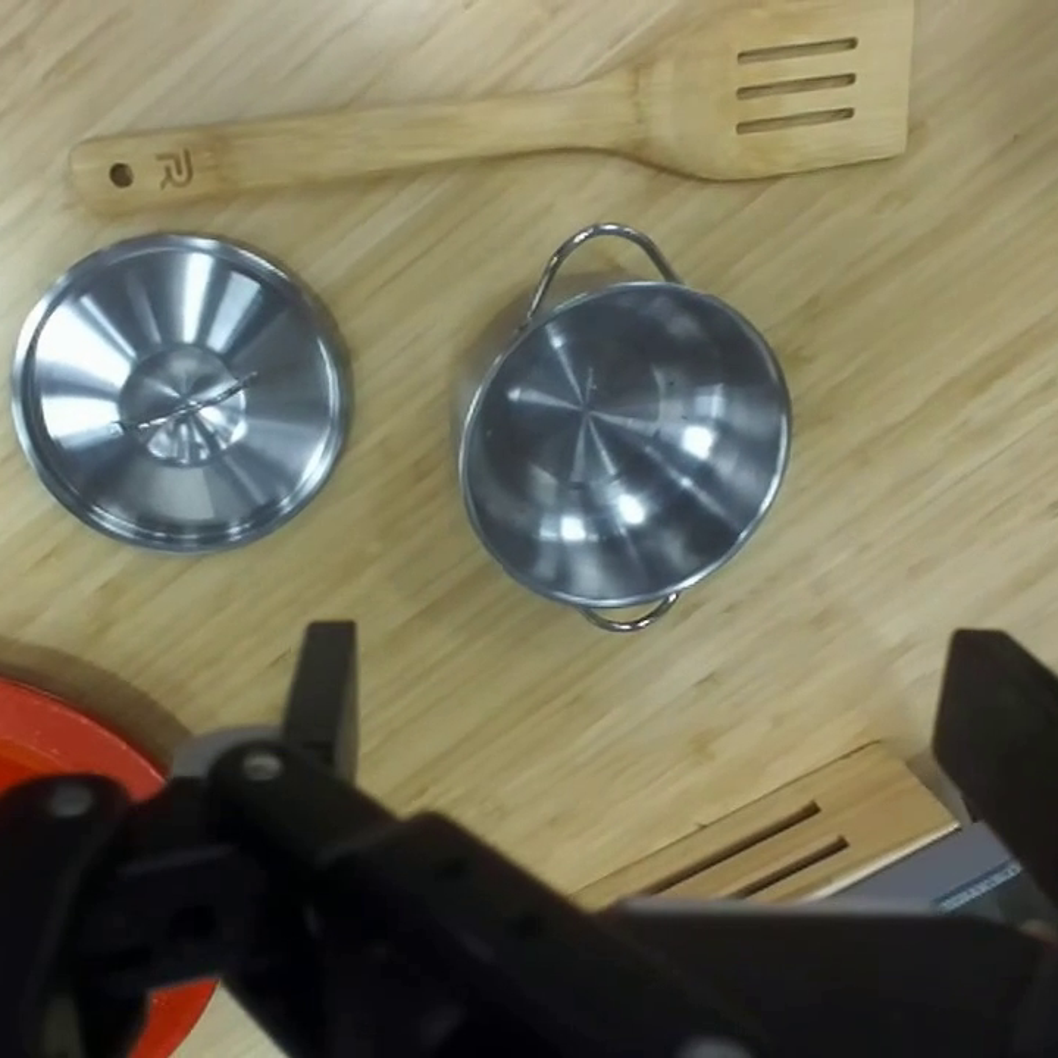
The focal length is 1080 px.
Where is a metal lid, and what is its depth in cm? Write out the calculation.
Location: (88, 388)
Endpoints: (12, 393), (350, 393)
Apparent span = 350 − 12 = 338 px
True span ≈ 11.9 cm
Depth = focal length × true span / apparent span = 1080 × 11.9 / 338 = 38.0 cm
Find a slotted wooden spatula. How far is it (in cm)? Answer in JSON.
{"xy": [426, 134], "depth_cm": 36.4}
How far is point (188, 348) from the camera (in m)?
0.383
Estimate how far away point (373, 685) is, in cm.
46.4
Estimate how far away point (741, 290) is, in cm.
41.7
